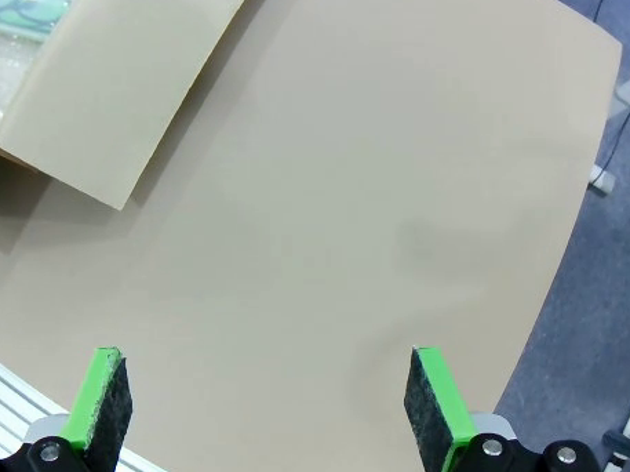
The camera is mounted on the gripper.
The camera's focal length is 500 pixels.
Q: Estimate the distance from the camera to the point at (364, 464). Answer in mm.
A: Around 412 mm.
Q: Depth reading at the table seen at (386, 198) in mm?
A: Around 433 mm.
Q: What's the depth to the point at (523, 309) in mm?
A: Around 424 mm.
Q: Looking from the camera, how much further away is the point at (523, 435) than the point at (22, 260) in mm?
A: Around 829 mm.
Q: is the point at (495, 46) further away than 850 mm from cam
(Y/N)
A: N.
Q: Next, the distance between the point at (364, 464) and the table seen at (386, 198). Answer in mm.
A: Around 238 mm.
